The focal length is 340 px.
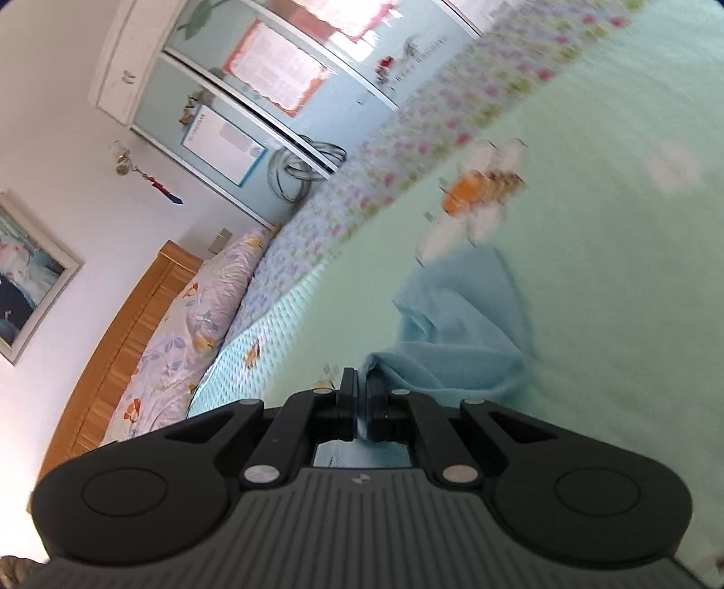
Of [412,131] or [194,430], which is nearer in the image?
[194,430]

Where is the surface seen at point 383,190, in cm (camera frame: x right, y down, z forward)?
(3.4, -20.4, 62.8)

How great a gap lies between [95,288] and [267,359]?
1628 millimetres

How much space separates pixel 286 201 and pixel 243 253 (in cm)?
111.7

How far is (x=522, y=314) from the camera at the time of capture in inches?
8.36

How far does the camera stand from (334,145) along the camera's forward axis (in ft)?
6.887

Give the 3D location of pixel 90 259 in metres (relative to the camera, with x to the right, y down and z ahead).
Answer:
(-1.647, -0.224, 1.508)

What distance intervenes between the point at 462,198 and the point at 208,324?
111.4 cm

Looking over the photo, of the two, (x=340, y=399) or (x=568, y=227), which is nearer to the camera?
(x=340, y=399)

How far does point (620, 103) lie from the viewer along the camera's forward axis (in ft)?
0.692

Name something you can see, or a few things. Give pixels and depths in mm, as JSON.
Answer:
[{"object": "pale green quilted bedspread", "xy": [611, 281], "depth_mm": 165}]

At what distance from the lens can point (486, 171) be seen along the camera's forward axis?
35.4cm

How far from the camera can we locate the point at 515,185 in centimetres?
29.5

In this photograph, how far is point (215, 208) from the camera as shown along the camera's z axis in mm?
2342

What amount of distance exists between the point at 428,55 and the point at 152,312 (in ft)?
6.920

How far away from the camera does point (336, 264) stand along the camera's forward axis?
58.4cm

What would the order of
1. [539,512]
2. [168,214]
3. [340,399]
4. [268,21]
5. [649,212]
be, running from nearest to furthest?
1. [539,512]
2. [340,399]
3. [649,212]
4. [268,21]
5. [168,214]

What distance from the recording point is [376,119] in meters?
1.927
